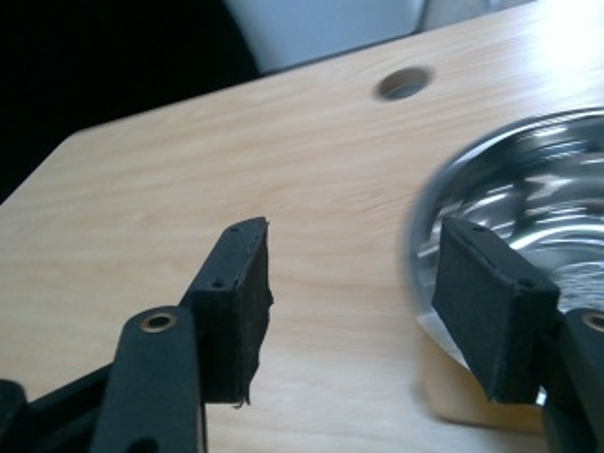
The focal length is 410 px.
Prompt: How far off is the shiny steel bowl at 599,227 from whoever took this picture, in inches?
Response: 7.1 inches

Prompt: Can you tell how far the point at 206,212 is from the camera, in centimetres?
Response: 34.0 centimetres

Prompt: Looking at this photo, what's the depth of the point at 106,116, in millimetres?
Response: 1366 millimetres

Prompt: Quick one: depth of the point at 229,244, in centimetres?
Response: 9.1 centimetres

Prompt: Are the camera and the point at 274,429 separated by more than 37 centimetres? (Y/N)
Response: N

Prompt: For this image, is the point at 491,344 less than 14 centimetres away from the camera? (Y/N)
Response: Y

